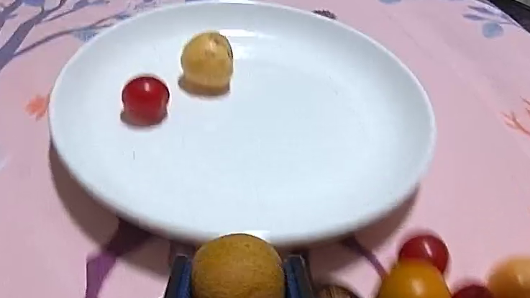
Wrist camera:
If you cut out the yellow speckled fruit near (236, 271) and the red cherry tomato near (144, 95) and pasted them in a row keeping their left-to-right order, which would be leftmost, the yellow speckled fruit near (236, 271) or the red cherry tomato near (144, 95)?
A: the red cherry tomato
B: the yellow speckled fruit
=> A
Tapping the yellow speckled fruit near (236, 271) on its right side as the camera sees it: will that move the yellow speckled fruit near (236, 271) away from the red cherry tomato near (144, 95)?
A: yes
B: no
=> B
Suppose someone stood far beyond both objects, looking straight back toward the camera. Which would be farther from them, the yellow speckled fruit near (236, 271) or the red cherry tomato near (144, 95)?
A: the yellow speckled fruit
B: the red cherry tomato
=> A
